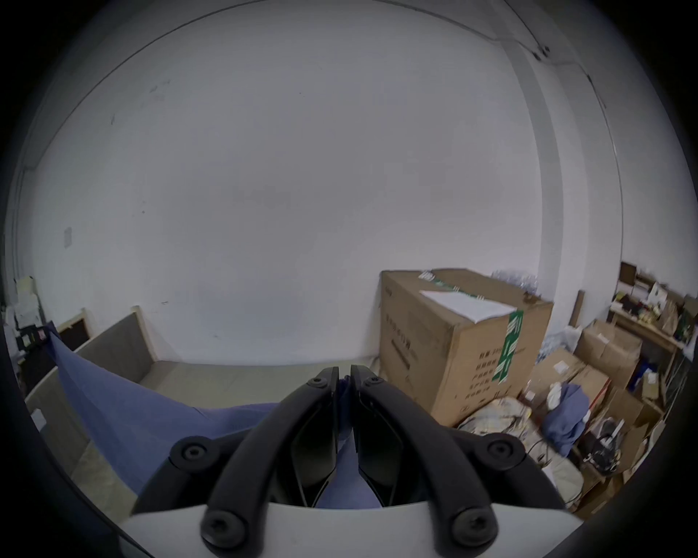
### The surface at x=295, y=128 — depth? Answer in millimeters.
Roughly 778mm.

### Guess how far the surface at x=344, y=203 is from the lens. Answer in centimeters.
It's roughly 90.3cm from the lens.

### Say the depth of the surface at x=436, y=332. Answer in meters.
Roughly 0.535m from the viewpoint.

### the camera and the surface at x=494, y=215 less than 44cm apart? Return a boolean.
false

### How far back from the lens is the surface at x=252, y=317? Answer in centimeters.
Somewhere near 98.2cm.

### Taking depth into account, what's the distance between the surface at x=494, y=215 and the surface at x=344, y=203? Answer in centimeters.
Just about 90.4cm.

